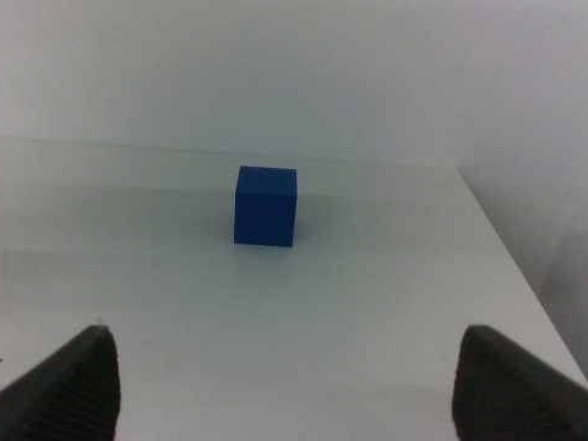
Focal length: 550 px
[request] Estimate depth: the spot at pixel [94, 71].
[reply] Maybe 59 centimeters.
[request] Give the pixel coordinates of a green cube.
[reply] I can't answer that: there isn't a green cube in the photo.
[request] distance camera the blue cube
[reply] 46 centimeters or so.
